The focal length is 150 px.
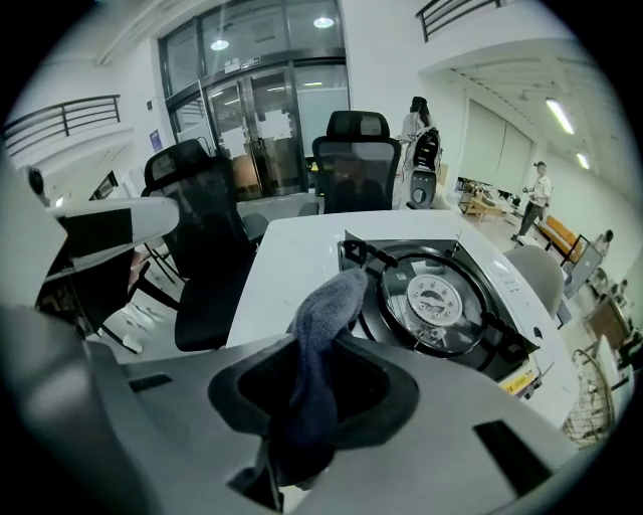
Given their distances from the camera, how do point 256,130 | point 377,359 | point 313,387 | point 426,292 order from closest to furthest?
point 377,359 → point 313,387 → point 426,292 → point 256,130

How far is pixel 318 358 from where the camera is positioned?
9.2cm

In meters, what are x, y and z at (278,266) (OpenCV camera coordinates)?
(-0.085, 0.010, 0.323)

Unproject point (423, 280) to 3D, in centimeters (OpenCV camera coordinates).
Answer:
(12.7, 2.2, 16.0)

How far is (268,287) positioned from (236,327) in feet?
0.306

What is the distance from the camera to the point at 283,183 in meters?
2.848

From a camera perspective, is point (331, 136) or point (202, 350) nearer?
point (202, 350)

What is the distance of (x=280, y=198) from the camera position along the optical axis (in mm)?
2910

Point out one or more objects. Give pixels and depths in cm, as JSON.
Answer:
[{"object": "dark blue cloth", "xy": [319, 342], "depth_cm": 9.1}, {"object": "black burner well", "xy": [442, 301], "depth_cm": 14.3}]

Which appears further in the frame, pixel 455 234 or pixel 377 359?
pixel 455 234

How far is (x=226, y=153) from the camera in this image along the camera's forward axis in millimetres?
2351

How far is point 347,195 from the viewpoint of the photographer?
868 mm

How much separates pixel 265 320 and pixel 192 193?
776mm

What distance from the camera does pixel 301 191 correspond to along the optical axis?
2954mm

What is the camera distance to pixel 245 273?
2.408ft

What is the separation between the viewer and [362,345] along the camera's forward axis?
0.087 m

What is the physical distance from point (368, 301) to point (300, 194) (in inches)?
124.67

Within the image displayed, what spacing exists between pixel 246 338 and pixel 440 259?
30.6 centimetres
